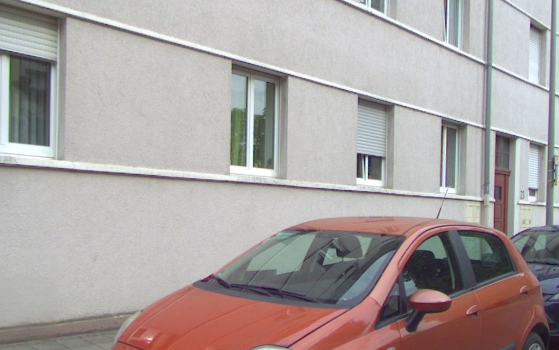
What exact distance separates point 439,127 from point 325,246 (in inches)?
308

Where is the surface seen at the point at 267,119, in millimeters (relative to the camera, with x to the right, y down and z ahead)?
(-208, -821, 9130)

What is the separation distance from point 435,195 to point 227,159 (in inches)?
228

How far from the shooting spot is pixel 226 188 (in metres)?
7.75

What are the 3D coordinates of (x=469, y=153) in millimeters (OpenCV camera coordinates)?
(4075, -426, 13395)

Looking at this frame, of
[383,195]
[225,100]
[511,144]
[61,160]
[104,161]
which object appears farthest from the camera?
[511,144]

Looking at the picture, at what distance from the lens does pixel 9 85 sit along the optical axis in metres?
6.04

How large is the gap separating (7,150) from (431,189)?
8674 millimetres

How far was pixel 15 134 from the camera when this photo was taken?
6086 millimetres

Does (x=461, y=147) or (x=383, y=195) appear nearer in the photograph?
(x=383, y=195)

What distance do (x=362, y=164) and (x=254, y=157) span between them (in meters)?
2.47

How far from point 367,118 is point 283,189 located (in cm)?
276

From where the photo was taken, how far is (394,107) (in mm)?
11160

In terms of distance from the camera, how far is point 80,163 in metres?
6.02

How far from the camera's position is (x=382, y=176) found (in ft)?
36.4

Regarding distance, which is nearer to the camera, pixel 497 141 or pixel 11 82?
pixel 11 82

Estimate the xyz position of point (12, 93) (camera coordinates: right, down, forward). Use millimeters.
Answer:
(-2996, -893, 6106)

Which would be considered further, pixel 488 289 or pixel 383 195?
pixel 383 195

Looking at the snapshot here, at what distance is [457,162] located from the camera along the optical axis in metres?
13.4

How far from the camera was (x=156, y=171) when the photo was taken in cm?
681

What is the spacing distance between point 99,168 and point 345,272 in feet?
9.83

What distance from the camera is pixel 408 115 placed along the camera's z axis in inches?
450

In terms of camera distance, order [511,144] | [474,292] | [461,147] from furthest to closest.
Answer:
[511,144], [461,147], [474,292]
